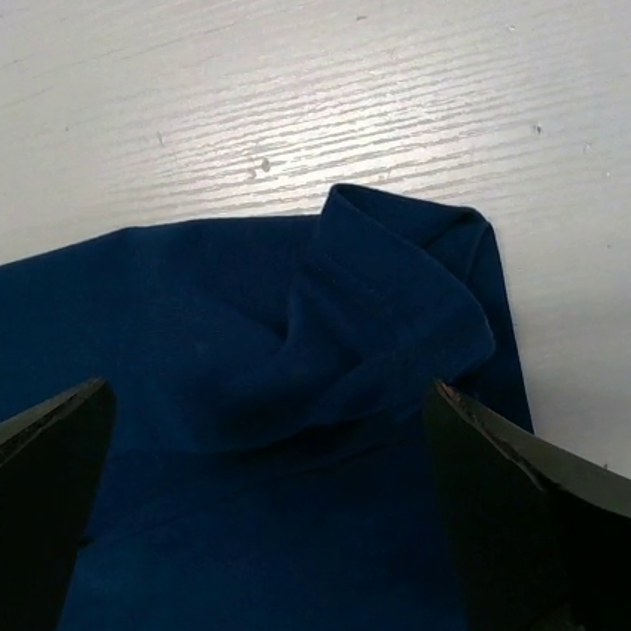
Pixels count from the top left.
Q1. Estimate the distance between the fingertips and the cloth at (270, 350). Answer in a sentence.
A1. The gap from the gripper tips to the cloth is around 6.4 centimeters.

